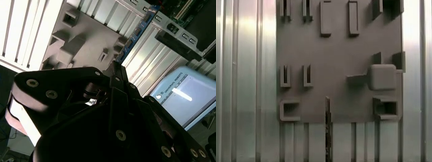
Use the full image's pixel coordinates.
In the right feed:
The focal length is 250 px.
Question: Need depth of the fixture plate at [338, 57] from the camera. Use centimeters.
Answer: about 40.8 centimeters

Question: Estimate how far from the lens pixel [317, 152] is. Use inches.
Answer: about 16.1 inches

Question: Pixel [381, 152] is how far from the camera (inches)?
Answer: about 16.5 inches

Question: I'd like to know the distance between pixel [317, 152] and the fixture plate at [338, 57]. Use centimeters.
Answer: about 16.1 centimeters

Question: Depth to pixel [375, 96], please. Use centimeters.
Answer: about 40.6 centimeters

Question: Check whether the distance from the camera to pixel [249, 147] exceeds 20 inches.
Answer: no

